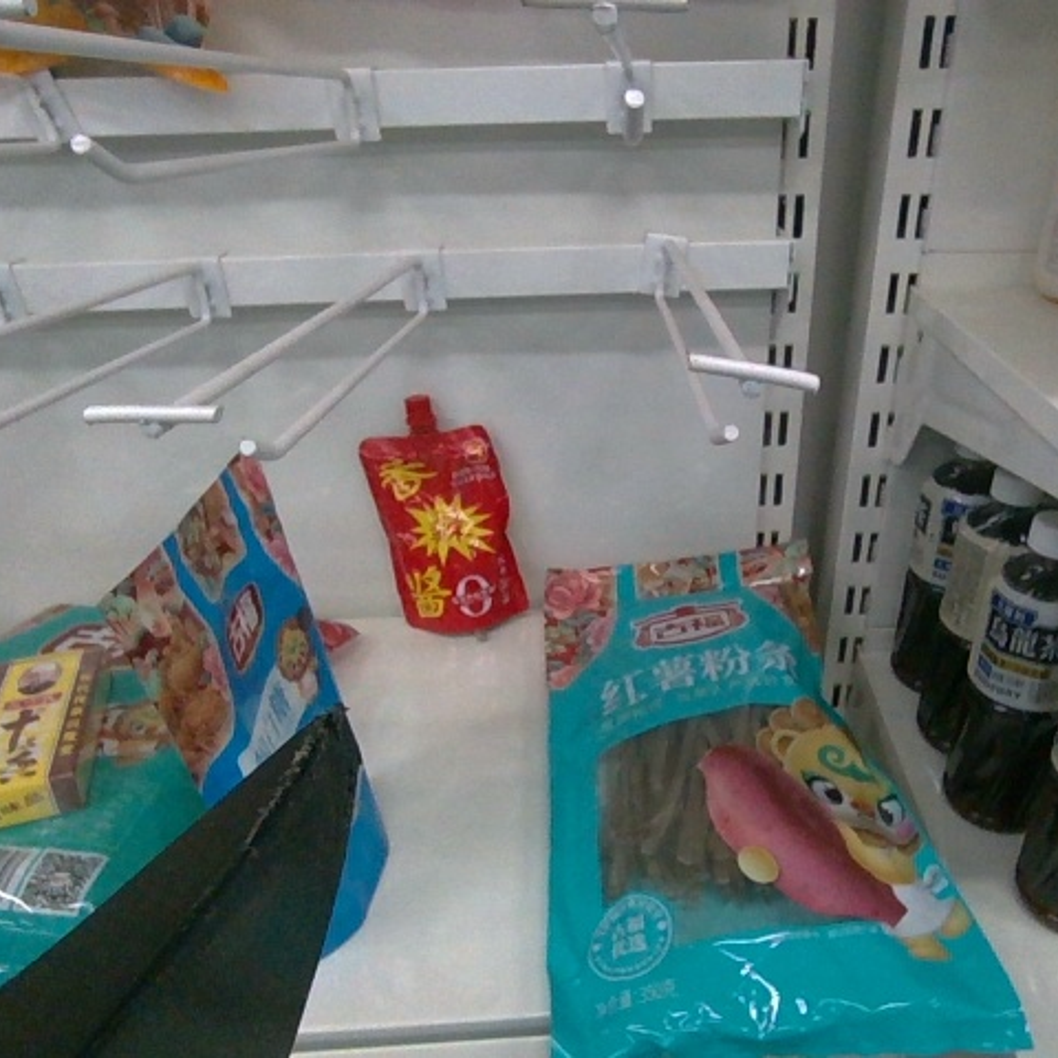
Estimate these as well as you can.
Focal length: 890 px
Which half of the photo would a careless crop have to discard to lose the teal snack bag at (x=754, y=898), right or left?

Right.

Sharing only one half of the picture, left or right, which half would mostly show the teal snack bag at (x=754, y=898)?

Right.

